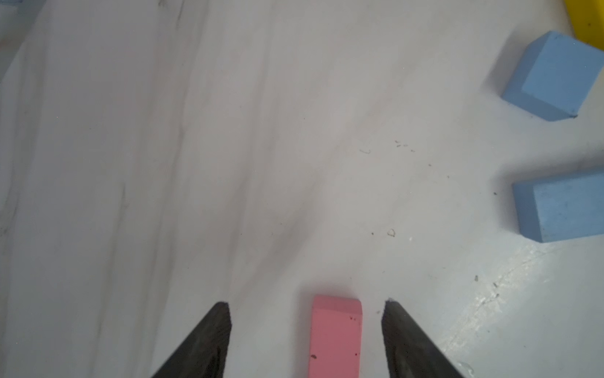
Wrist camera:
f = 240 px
Query: Along the viewing direction, how far away is the spot at (480,228) (cm)? Tell me briefly.
Result: The depth is 13.7cm.
Query: So how far away from us is the small blue cube at (555,76) in this picture (cm)? Tell me briefly.
Result: It's about 11.4cm away.
Query: What distance separates the long blue block at (585,201) from the camera (cm)? Tell me briefly.
Result: 11.5cm or so.
Query: Judging by depth only, is the spot at (415,301) nearer to the viewer than the spot at (17,72)? True or false?
Result: True.
Query: Which of the pink block at (335,347) or the spot at (213,241) is the shorter distance from the camera? Tell me briefly.
Result: The pink block at (335,347) is closer.
